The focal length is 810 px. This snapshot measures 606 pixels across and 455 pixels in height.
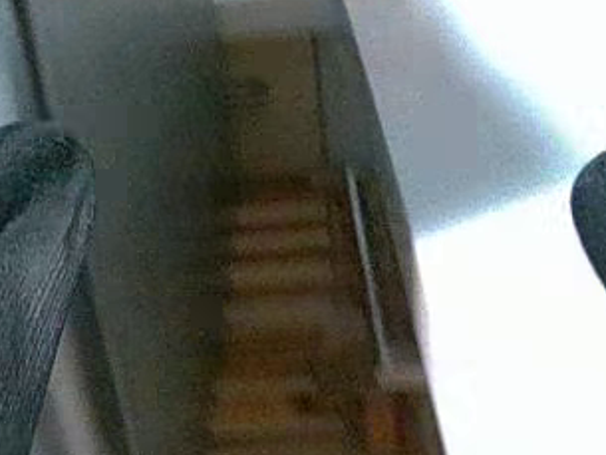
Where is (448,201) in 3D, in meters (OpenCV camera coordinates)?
(0.049, -0.009, 0.275)

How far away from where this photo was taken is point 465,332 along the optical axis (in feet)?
0.707

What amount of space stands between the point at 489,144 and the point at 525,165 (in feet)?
0.075

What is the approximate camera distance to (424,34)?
45.0 centimetres

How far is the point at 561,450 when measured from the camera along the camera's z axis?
0.175 meters

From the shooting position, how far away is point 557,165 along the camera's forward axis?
0.942 feet

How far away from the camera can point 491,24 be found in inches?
17.93

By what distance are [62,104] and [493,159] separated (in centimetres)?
15.8

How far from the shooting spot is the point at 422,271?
0.799 ft

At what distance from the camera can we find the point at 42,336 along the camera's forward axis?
0.082 meters

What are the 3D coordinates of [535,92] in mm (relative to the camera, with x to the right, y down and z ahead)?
(103, -60, 355)

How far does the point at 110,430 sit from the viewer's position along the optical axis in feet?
0.842

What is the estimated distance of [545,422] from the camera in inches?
7.15

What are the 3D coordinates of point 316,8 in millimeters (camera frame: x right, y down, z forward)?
(10, -163, 587)
